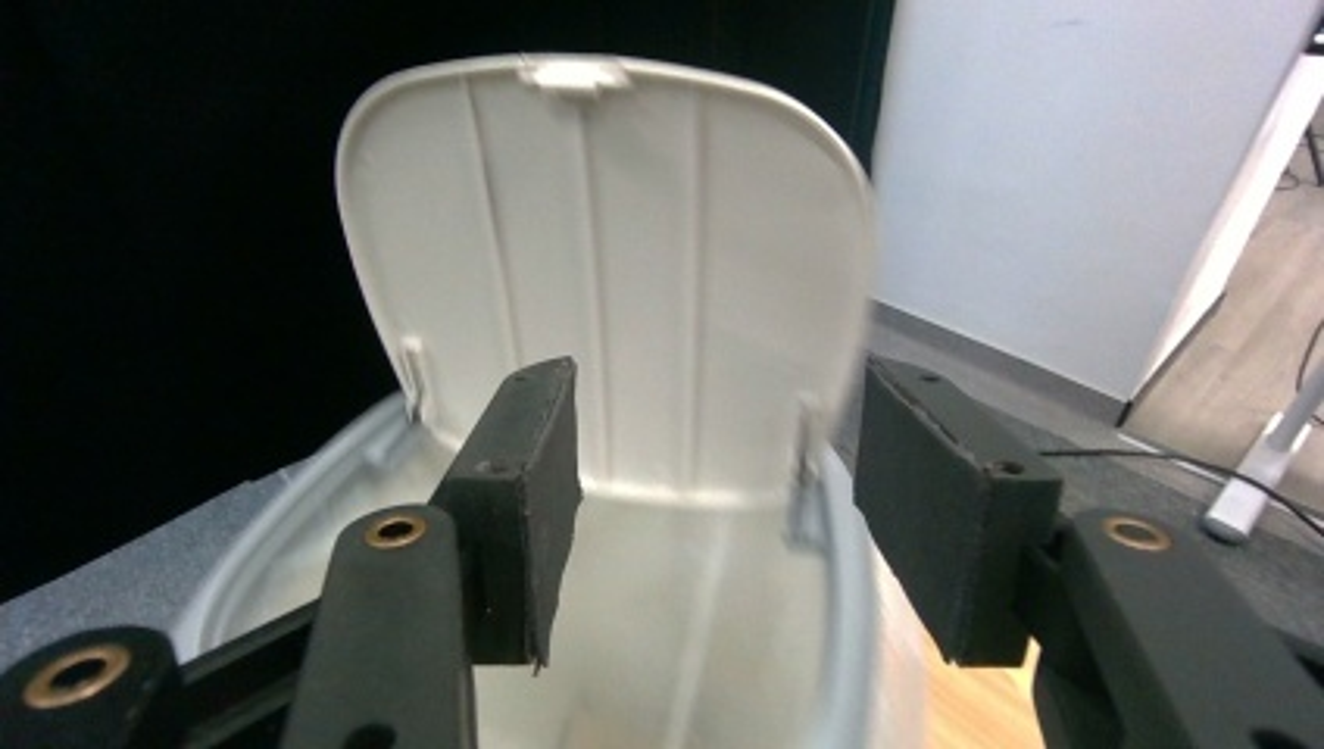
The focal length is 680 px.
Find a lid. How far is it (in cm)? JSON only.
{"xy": [610, 210], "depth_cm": 19.9}
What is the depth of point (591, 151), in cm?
18.9
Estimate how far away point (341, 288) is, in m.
1.20
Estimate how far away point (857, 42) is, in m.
1.18
